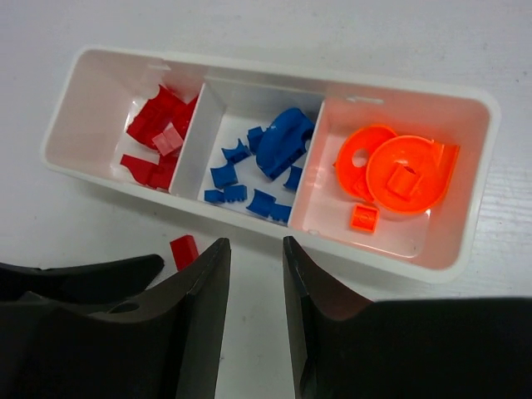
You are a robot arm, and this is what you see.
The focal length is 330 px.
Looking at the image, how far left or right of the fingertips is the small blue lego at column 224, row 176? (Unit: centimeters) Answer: 2.6 centimeters to the left
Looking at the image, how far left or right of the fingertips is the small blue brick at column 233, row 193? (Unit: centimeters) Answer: 1.9 centimeters to the left
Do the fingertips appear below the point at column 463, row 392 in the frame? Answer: no
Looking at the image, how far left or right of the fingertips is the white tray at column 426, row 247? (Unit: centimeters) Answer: 10.4 centimeters to the right
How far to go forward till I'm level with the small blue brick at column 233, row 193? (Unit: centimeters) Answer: 8.0 centimeters
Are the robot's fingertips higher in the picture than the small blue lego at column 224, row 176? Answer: no
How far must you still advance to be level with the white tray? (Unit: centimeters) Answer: 2.7 centimeters
